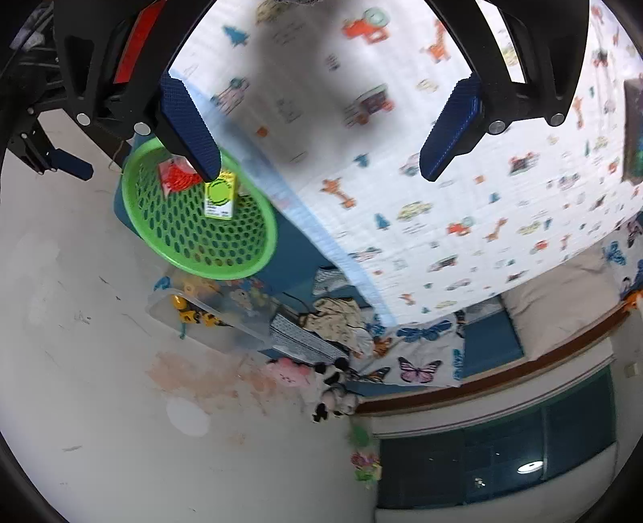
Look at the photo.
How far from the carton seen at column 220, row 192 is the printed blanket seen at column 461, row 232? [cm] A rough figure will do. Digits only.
39

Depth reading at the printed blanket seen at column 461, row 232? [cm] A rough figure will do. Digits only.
33

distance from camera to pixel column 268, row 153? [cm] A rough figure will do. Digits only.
26

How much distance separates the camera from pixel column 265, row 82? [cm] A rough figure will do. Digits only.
20

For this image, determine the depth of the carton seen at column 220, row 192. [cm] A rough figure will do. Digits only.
38

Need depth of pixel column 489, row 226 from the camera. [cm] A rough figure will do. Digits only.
32

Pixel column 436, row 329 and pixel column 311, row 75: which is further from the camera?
pixel column 436, row 329

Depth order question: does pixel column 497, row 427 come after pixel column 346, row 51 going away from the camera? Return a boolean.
true

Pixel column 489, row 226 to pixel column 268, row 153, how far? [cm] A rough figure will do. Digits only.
33

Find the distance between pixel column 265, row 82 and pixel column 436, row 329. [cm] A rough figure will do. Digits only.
113

